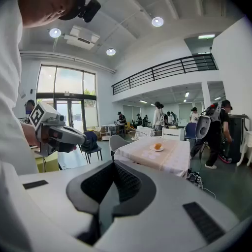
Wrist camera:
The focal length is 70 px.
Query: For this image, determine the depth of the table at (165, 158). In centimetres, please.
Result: About 59.3cm.
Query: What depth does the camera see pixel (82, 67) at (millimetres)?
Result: About 3441mm.
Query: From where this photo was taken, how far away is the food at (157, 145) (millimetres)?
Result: About 765mm.
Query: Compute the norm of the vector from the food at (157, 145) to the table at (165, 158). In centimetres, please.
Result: About 18.6cm.
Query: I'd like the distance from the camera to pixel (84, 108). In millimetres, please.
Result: About 4103mm.
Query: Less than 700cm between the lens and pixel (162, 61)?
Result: Yep.
